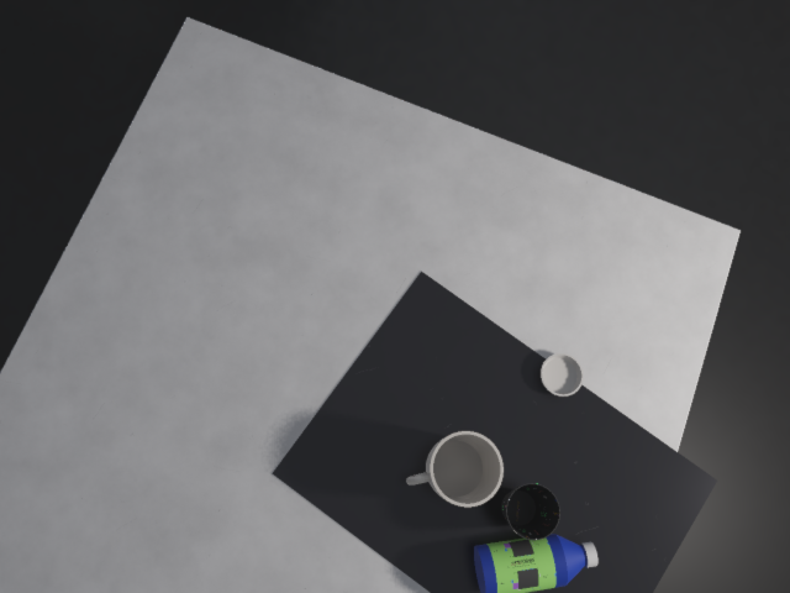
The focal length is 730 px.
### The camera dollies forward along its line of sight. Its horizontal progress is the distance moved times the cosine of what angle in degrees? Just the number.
76

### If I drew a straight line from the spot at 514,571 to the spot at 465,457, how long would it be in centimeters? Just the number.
16

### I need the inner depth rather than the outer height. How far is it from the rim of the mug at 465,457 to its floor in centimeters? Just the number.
10

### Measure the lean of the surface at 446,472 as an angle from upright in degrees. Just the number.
90

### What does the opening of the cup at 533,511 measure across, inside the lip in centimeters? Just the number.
7

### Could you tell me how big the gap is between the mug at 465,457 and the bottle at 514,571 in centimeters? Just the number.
6

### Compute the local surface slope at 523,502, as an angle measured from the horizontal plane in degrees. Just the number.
1

